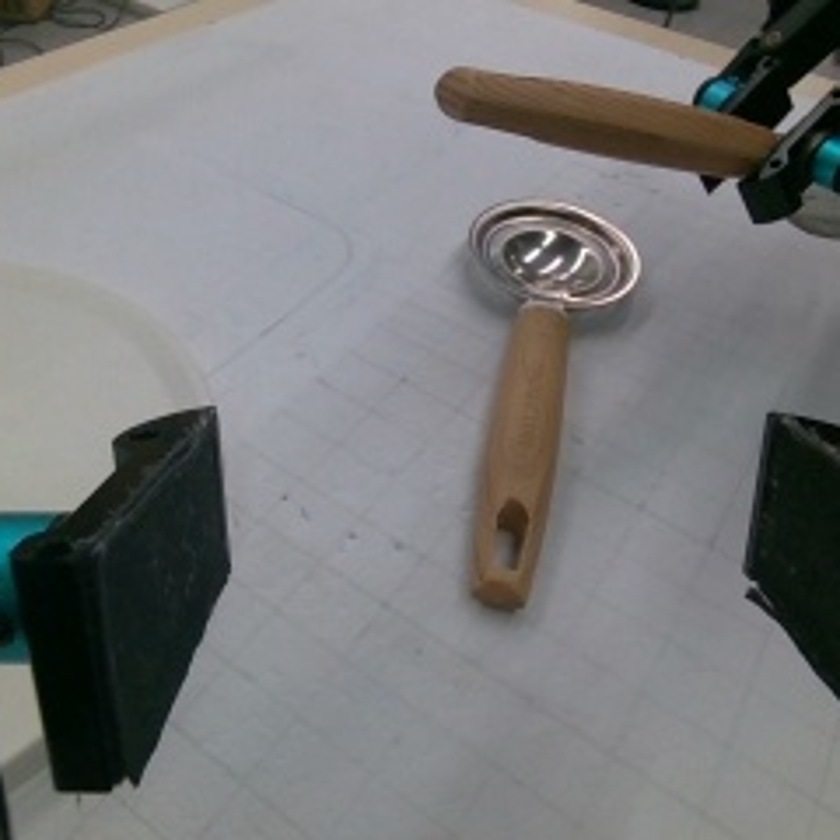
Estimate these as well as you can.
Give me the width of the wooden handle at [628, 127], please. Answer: about 1.6 centimeters
